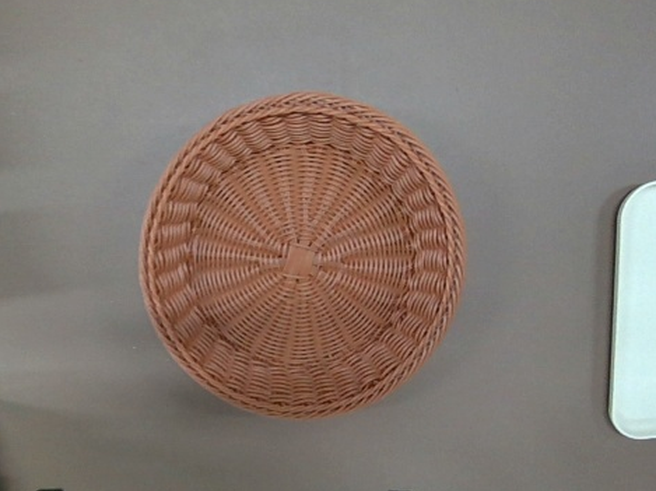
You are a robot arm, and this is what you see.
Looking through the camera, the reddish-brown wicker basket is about 52 cm away.
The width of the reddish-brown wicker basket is 29 cm.
